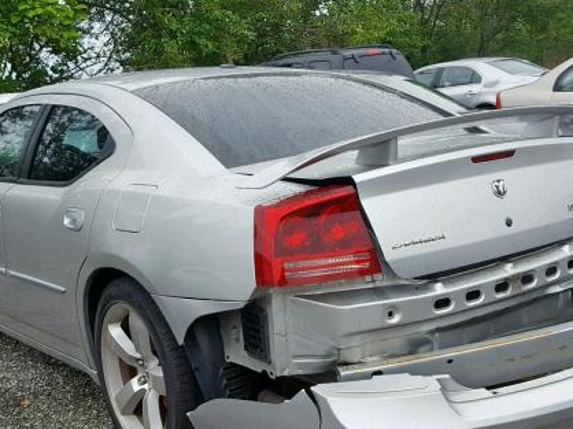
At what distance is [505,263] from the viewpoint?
271cm

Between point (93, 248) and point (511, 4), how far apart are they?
29511 millimetres

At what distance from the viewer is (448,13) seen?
97.5 feet

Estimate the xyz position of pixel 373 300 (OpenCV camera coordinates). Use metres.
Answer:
(0.25, 0.25, 2.49)

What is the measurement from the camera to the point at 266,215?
252 centimetres

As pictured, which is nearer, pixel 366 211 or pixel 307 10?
pixel 366 211

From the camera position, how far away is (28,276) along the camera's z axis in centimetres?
384

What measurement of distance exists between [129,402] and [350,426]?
1.25 metres

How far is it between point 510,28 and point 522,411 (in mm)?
31165

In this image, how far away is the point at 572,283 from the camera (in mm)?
2900

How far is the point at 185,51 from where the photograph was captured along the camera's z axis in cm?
1925

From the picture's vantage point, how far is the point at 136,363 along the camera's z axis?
3154 millimetres

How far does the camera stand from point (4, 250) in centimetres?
404

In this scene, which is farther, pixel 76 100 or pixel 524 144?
pixel 76 100

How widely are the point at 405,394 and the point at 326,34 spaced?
20.2 metres

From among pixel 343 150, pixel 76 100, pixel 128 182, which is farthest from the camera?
pixel 76 100

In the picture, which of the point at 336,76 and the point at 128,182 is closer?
the point at 128,182

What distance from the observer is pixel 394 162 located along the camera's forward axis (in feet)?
8.52

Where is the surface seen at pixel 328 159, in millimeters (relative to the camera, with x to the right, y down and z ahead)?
(137, -178, 2826)

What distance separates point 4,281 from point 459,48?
27891mm

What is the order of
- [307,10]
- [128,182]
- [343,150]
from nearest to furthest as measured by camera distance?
[343,150] → [128,182] → [307,10]

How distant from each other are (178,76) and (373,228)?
61.2 inches

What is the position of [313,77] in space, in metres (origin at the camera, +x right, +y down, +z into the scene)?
(0.12, -0.59, 3.78)
